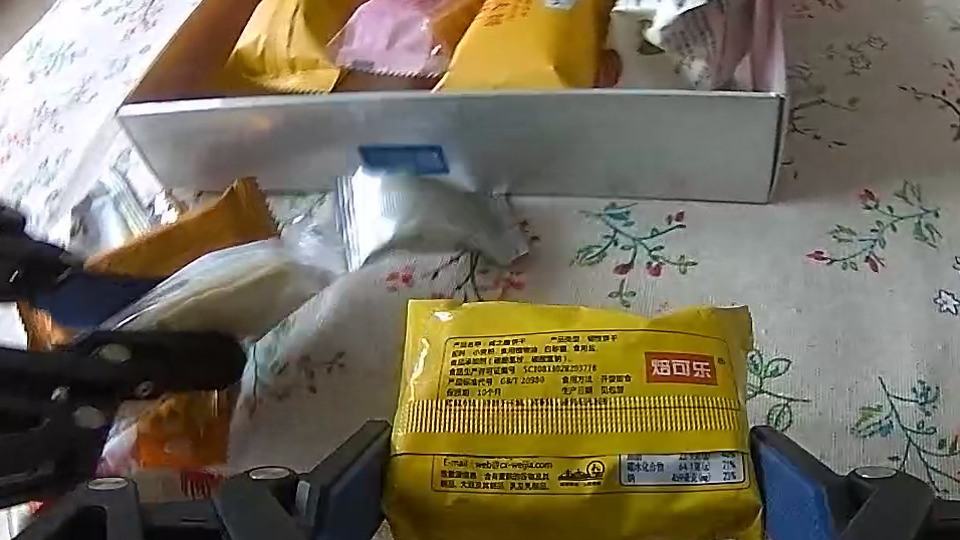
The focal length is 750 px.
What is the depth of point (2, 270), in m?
0.162
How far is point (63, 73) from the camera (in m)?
0.394
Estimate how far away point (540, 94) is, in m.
0.224
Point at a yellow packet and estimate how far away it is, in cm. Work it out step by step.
Location: (574, 424)
Endpoints: (390, 427), (749, 436)
Size in the image = √((749 − 390)² + (436 − 427)²) = 359 px
Physical size ≈ 6.5 cm
Depth = focal length × physical size ÷ size in the image = 750 × 6.5 ÷ 359 = 13.6 cm
